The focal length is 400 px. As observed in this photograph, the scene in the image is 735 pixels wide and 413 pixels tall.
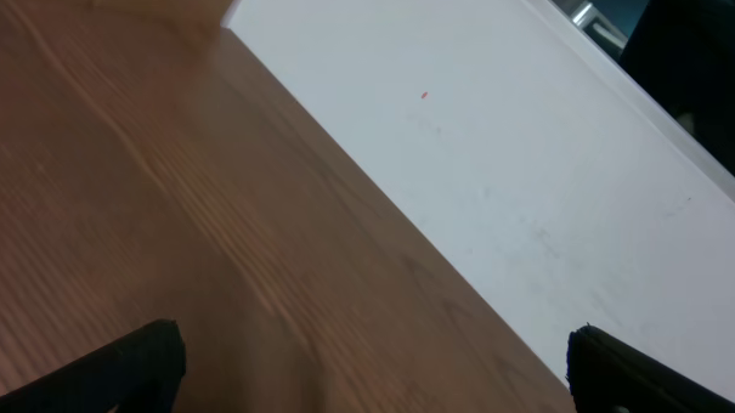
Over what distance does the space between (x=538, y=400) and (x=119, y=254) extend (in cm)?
56.9

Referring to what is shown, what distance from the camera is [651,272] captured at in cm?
54.8

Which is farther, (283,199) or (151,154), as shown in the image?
(283,199)

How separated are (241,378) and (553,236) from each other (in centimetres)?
48.0

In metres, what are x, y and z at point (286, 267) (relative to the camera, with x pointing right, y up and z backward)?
(-0.088, -0.066, -0.430)

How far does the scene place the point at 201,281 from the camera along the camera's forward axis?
1.166ft

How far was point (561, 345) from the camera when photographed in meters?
0.632

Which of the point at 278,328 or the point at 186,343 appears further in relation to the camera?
the point at 278,328

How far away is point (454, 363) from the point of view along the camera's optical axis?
503 millimetres

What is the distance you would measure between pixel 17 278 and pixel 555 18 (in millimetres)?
628

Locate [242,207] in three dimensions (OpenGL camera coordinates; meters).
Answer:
(-0.141, -0.001, -0.449)

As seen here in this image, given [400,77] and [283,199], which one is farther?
[400,77]

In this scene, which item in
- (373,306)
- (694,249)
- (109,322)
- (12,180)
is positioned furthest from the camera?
(694,249)

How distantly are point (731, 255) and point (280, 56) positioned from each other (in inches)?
29.38

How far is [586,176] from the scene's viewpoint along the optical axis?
0.551 meters

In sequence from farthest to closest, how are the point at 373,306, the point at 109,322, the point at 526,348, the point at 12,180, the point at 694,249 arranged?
the point at 526,348
the point at 694,249
the point at 373,306
the point at 12,180
the point at 109,322

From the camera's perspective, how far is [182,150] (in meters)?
0.447

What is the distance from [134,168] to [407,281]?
0.360 meters

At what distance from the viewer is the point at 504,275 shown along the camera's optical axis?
64.1 cm

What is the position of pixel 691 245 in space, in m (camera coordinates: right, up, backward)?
(0.442, -0.054, -0.520)

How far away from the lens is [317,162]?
617 millimetres

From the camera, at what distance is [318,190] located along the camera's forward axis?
0.566 metres

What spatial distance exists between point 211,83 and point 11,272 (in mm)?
374
